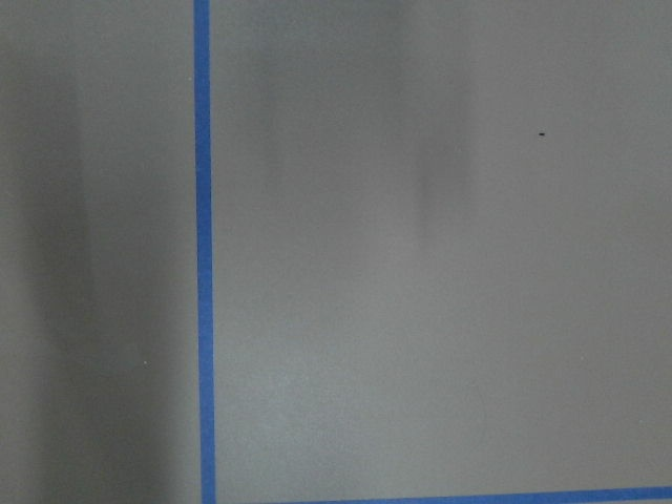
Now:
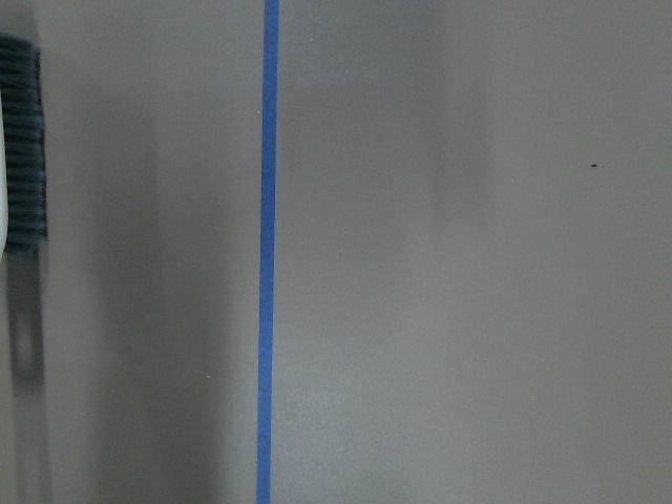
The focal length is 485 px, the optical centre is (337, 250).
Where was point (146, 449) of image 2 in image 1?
[81, 441]
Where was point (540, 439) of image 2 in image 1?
[490, 414]
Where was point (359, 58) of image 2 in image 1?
[298, 20]
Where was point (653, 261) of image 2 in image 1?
[601, 232]
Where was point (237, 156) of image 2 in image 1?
[169, 127]
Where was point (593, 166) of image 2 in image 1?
[541, 135]
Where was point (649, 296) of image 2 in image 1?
[597, 267]
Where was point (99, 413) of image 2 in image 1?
[28, 404]
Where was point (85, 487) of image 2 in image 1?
[17, 483]
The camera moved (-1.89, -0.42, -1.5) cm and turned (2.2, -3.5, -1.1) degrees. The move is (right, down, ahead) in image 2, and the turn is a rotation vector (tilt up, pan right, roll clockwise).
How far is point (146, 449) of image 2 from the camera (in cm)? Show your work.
Same point in image 1: (81, 441)
Lens distortion: small
Without the rotation = (81, 441) rotated by (-2.2, 3.5, 1.1) degrees = (110, 452)
Disparity in x = 110 - 146 = -36 px
Pixels from centre = 110 - 337 = -227 px
Depth = (focal length * move right - pixels from centre * move ahead) / disparity = (485 * (-1.89) - (-227) * (-1.5)) / (-36) = (-916.65 - 340.5) / (-36) = -1257.15 / (-36) = 34.9 cm
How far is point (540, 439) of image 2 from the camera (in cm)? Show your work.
Same point in image 1: (490, 414)
Lens distortion: small
Without the rotation = (490, 414) rotated by (-2.2, 3.5, 1.1) degrees = (522, 442)
Disparity in x = 522 - 540 = -18 px
Pixels from centre = 522 - 337 = 185 px
Depth = (focal length * move right - pixels from centre * move ahead) / disparity = (485 * (-1.89) - 185 * (-1.5)) / (-18) = (-916.65 - (-277.5)) / (-18) = -639.15 / (-18) = 35.5 cm
